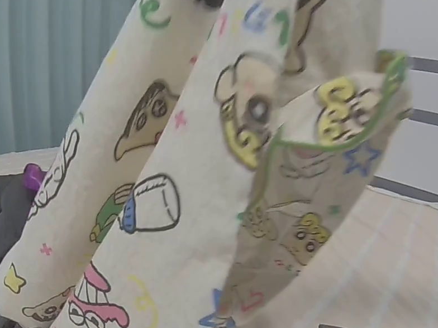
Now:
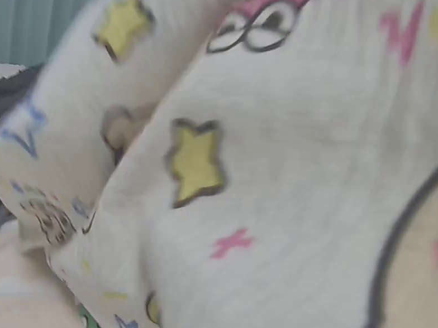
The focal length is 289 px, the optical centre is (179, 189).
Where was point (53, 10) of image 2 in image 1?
out of view
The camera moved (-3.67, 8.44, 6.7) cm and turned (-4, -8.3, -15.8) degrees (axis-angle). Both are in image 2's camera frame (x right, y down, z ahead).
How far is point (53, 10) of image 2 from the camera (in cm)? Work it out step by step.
In image 1: out of view, so can't triangulate
Estimated depth ≈ 117.0 cm
